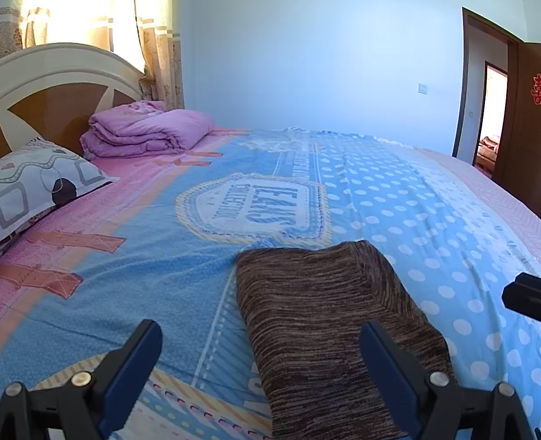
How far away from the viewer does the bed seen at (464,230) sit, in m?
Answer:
0.513 m.
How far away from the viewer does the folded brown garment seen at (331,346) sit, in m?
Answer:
0.218 m.
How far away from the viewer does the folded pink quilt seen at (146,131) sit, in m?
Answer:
0.927 m.
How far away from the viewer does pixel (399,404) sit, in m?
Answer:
0.060 m.
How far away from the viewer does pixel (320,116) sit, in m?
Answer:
2.224 m.
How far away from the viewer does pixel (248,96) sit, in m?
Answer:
2.203 m.
